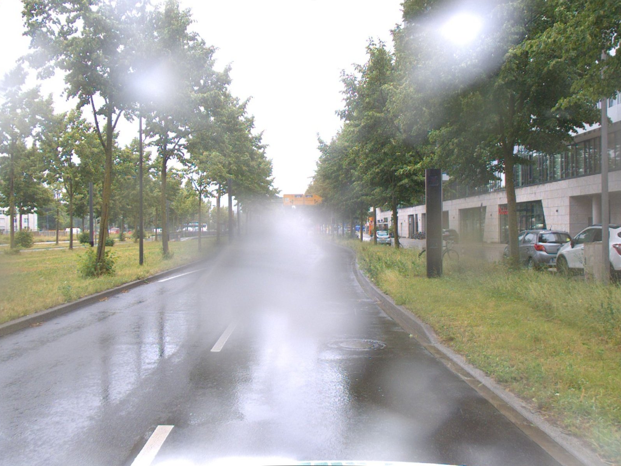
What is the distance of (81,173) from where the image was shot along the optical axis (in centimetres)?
4681

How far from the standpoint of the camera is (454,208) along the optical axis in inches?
2940

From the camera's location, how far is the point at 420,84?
15790mm

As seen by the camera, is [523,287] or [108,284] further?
[108,284]

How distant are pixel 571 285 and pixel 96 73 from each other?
40.4 ft

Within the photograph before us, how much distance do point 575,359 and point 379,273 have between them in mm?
10276

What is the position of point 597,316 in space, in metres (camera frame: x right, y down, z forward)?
(4.02, 1.11, 8.76)

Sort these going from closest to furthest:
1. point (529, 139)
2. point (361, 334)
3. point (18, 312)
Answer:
point (361, 334) → point (18, 312) → point (529, 139)

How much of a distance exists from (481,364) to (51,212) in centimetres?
7692

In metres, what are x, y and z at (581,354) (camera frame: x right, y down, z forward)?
(3.05, 1.30, 7.05)

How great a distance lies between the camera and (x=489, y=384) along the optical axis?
6274mm

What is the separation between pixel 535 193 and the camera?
49.9m

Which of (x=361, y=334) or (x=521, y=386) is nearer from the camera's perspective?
(x=521, y=386)

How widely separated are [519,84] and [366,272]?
745 centimetres

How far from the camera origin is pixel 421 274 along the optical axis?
19.1 metres

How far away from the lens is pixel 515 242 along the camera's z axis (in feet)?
59.4

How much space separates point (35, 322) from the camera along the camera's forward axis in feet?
32.1

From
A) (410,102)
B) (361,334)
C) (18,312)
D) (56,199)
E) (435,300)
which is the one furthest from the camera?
(56,199)

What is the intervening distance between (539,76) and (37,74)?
503 inches

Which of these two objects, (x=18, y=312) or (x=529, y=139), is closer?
(x=18, y=312)

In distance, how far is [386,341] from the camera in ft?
28.2

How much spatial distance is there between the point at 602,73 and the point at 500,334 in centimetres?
384

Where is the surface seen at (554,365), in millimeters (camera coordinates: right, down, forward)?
(2531, 1306, 6496)
